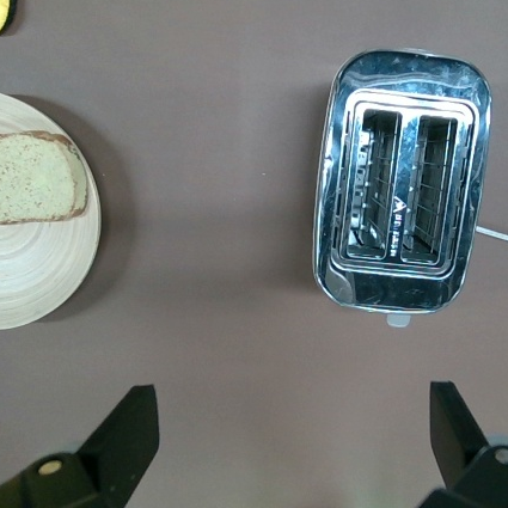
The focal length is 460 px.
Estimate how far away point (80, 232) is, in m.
0.59
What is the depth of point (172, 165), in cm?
60.8
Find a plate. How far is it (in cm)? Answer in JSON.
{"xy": [6, 275], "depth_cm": 61.2}
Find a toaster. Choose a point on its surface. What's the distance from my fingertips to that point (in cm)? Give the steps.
Where the fingertips would meet: pixel (293, 391), depth ≈ 16.4 cm
Toaster: pixel (405, 146), depth ≈ 42.6 cm
Forward = object depth - fingertip depth = 42.6 - 16.4 = 26.2 cm
Right of the fingertips ≈ 8.6 cm
Down from the fingertips ≈ -13.0 cm
Straight-line distance = √(forward² + right² + down²) = √(26.2² + 8.6² + (-13.0)²) = 30.5 cm
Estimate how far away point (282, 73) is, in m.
0.59
